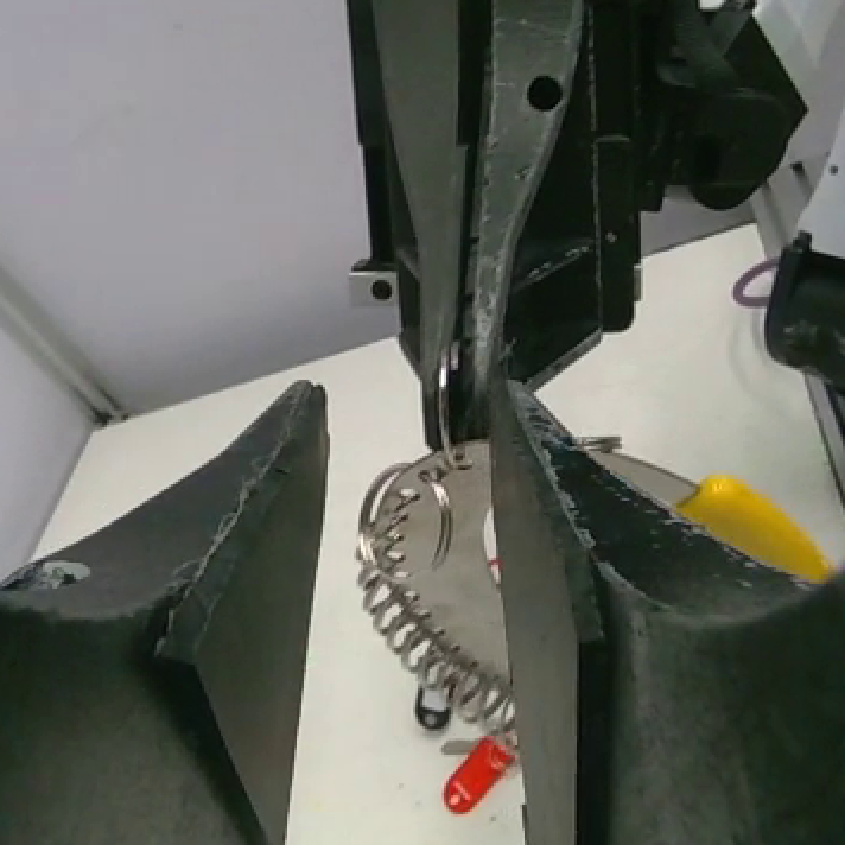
1. To focus on the red key located at <487, 760> instead of the yellow segment located at <734, 511>, should a photographer set the lens farther or nearer?
[A] farther [B] nearer
A
2. If a fog effect that thickens with distance were added to this image, which of the yellow segment located at <734, 511> or the red key located at <487, 760> would stay more clearly visible?
[A] the red key [B] the yellow segment
B
3. Reading the image from its left edge, does the red key located at <487, 760> come later than the yellow segment located at <734, 511>?
[A] yes [B] no
B
4. Which direction should a lid resting on the yellow segment located at <734, 511> be shifted in the image to cover the red key located at <487, 760> instead, left or right?
[A] left [B] right
A
